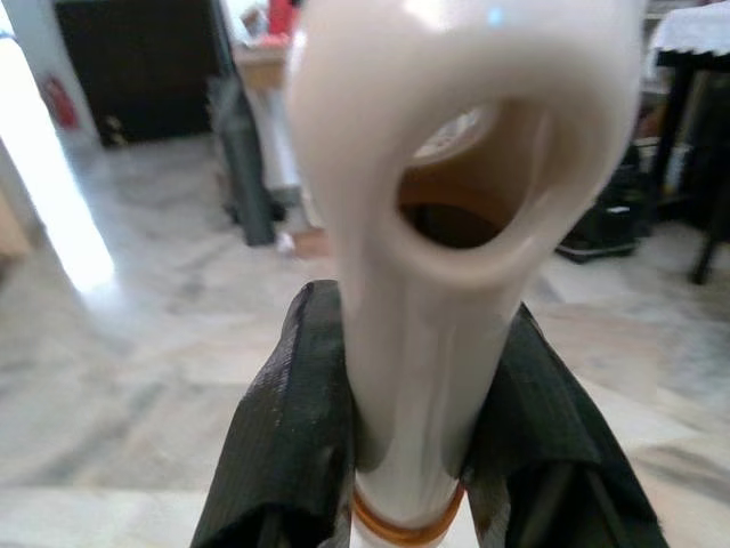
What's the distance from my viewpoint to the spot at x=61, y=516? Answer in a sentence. It's roughly 895mm from the lens.
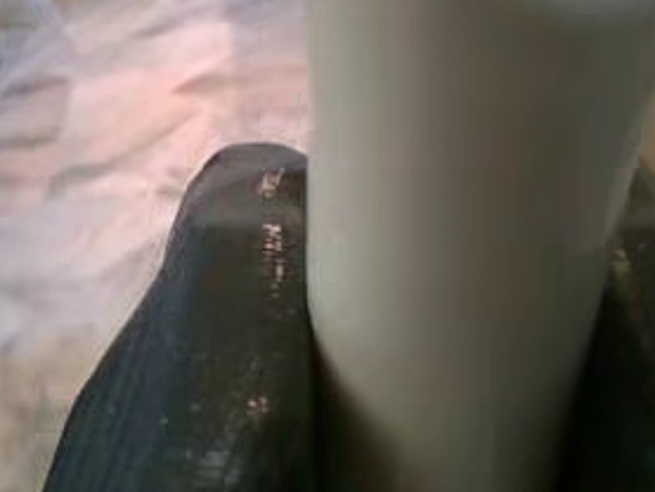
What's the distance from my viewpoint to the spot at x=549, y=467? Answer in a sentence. It's roughly 71mm from the lens.
